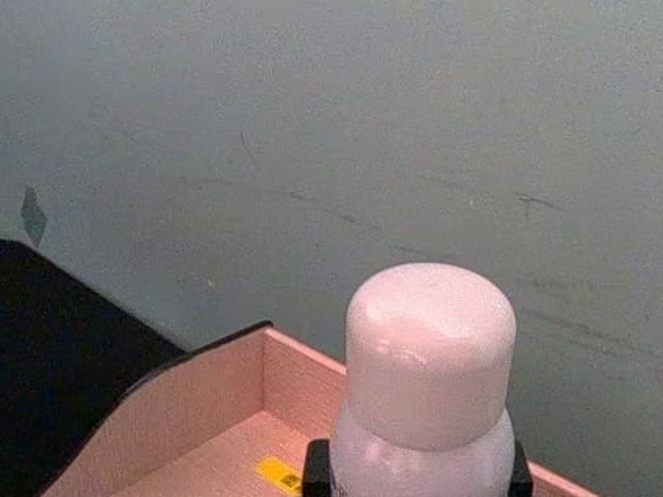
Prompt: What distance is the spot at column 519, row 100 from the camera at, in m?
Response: 0.297 meters

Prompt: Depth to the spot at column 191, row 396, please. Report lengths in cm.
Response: 31.7 centimeters

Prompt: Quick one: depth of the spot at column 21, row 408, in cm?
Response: 49.2 centimeters

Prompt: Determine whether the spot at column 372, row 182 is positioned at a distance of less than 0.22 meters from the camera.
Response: no

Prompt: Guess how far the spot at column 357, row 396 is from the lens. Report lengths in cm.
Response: 12.4 centimeters

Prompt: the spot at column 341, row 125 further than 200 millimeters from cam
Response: yes

